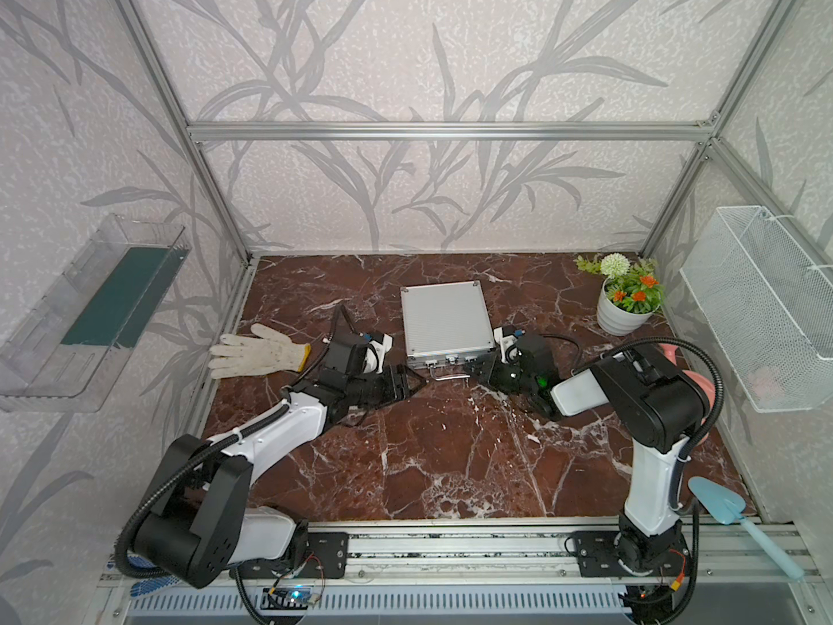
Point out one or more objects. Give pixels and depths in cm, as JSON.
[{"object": "potted artificial flower plant", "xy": [631, 293], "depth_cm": 93.8}, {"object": "white wire mesh basket", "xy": [804, 354], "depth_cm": 61.9}]
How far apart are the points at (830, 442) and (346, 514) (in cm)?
85.7
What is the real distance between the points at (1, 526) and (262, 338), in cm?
53.9
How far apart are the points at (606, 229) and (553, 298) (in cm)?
27.9
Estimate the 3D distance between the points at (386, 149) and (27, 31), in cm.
62.9
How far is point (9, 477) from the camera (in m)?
0.58
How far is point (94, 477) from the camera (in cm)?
72.7
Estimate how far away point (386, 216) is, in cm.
118.1
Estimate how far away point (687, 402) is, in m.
0.54
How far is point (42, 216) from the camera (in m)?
0.63
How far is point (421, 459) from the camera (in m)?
0.86
